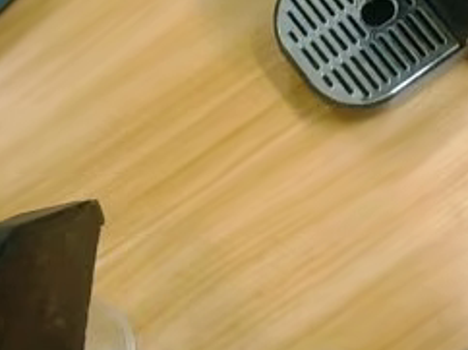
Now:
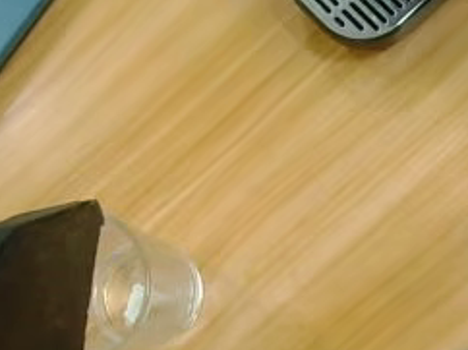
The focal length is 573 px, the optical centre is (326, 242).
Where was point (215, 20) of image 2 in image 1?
[190, 55]
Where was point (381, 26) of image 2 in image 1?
[372, 92]
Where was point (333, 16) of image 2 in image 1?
[321, 74]
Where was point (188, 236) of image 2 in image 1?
[127, 294]
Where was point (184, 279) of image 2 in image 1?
[117, 342]
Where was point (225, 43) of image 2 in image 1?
[198, 82]
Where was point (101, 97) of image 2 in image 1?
[49, 122]
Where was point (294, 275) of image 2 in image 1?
out of view
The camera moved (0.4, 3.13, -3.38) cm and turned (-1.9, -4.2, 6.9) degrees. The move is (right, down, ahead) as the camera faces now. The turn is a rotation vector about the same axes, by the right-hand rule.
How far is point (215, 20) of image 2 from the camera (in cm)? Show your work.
Match in image 1: (190, 55)
Lens distortion: small
With the camera's turn undone = (190, 55) rotated by (1.9, 4.2, -6.9) degrees = (210, 52)
Disparity in y = 52 - 20 = 32 px
Pixels from centre = 52 - 242 = -190 px
Depth = (focal length * move down - pixels from centre * move ahead) / disparity = (573 * 3.13 - (-190) * (-3.38)) / 32 = (1793.49 - 642.2) / 32 = 1151.29 / 32 = 36.0 cm
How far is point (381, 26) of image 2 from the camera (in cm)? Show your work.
Match in image 1: (372, 92)
Lens distortion: small
With the camera's turn undone = (372, 92) rotated by (1.9, 4.2, -6.9) degrees = (395, 63)
Disparity in y = 63 - 26 = 37 px
Pixels from centre = 63 - 242 = -179 px
Depth = (focal length * move down - pixels from centre * move ahead) / disparity = (573 * 3.13 - (-179) * (-3.38)) / 37 = (1793.49 - 605.02) / 37 = 1188.47 / 37 = 32.1 cm
